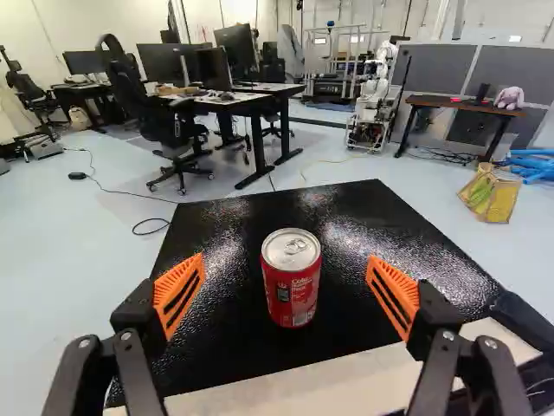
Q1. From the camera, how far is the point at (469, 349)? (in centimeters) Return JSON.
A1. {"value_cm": 10}

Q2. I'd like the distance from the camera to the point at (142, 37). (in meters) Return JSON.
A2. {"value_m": 4.35}

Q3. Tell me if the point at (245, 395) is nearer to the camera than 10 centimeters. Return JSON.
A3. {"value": false}

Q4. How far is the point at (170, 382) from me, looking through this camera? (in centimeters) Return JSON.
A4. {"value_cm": 20}

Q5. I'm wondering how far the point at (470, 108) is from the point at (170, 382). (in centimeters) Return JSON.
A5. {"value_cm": 300}

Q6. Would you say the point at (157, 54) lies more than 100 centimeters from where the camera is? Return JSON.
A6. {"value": true}

